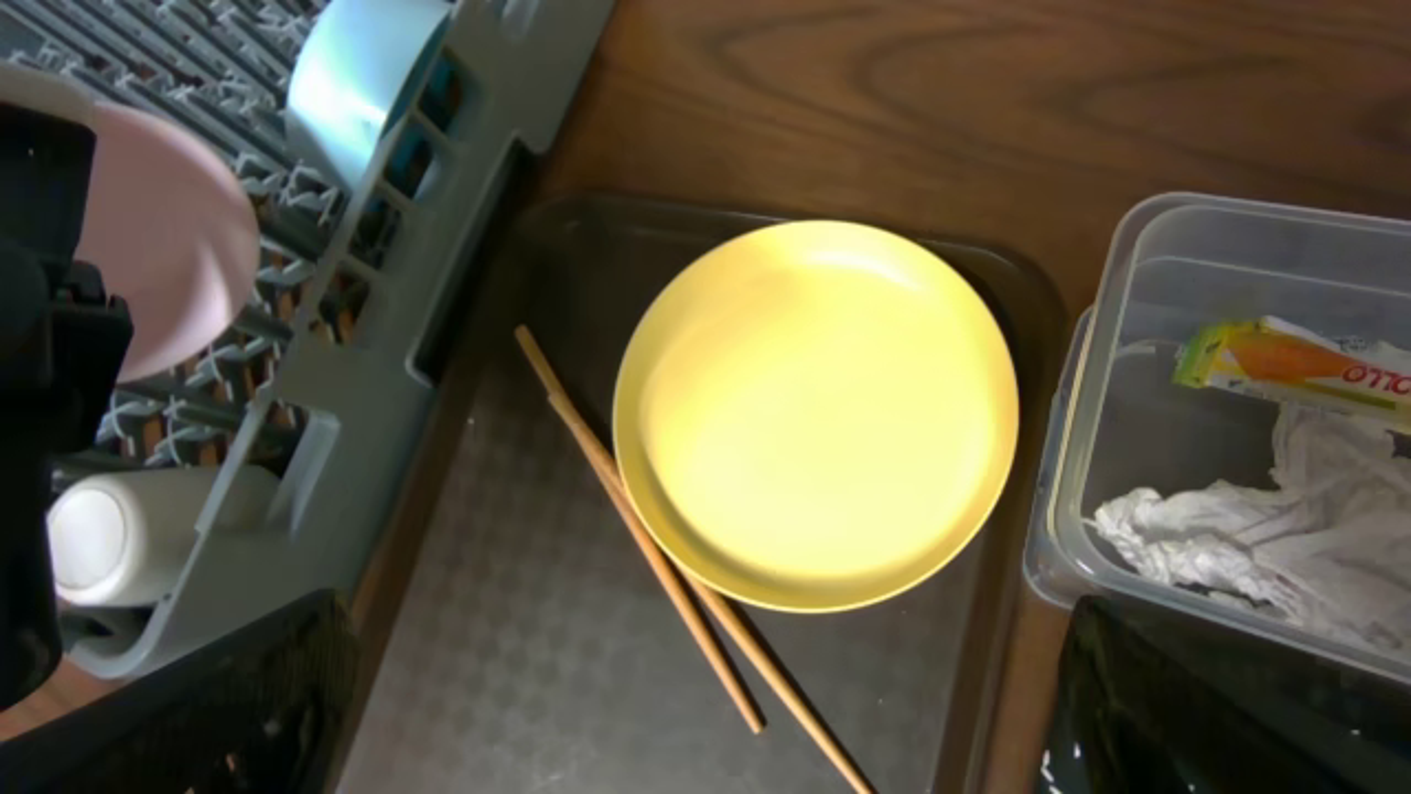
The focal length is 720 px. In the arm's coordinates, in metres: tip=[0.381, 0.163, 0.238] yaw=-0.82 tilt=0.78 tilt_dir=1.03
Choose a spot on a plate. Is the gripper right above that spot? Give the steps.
Plate: at (816, 400)
Where the gripper would land: (844, 635)
Offset right in the image: about -0.007 m
Offset up in the image: about 0.109 m
Image right, in the arm's axes = (cos(yaw), sin(yaw)) = (cos(-0.82), sin(-0.82)) = (0.682, -0.731)
Image up, in the arm's axes = (-sin(yaw), cos(yaw)) = (0.731, 0.682)
Move = offset right * image right + offset up * image up = -0.007 * (0.682, -0.731) + 0.109 * (0.731, 0.682) = (0.075, 0.079) m
New position = tip + move = (0.381, 0.163) + (0.075, 0.079) = (0.456, 0.242) m
Length of the move = sqrt(0.075^2 + 0.079^2) = 0.109 m
Lined up (within 0.02 m)? 0.109 >= 0.02, so no
